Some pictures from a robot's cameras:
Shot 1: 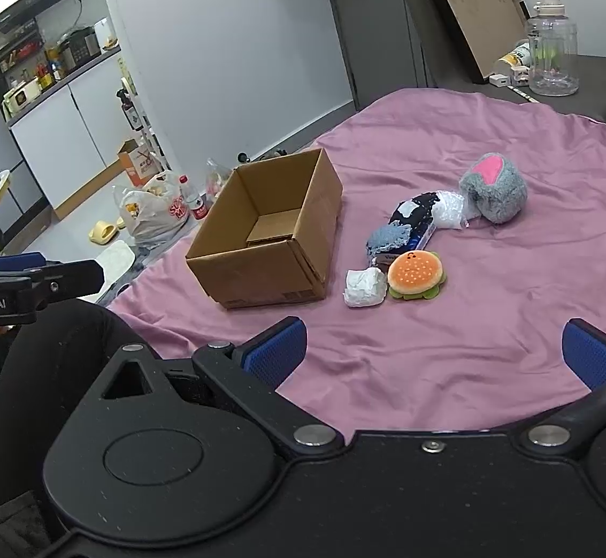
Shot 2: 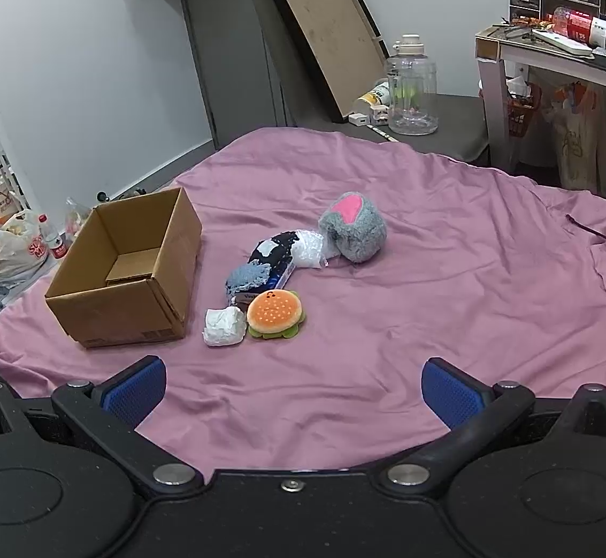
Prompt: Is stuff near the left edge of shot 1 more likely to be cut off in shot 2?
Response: yes

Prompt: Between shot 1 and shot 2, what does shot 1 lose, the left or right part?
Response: right

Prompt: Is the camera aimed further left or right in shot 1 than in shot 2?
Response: left

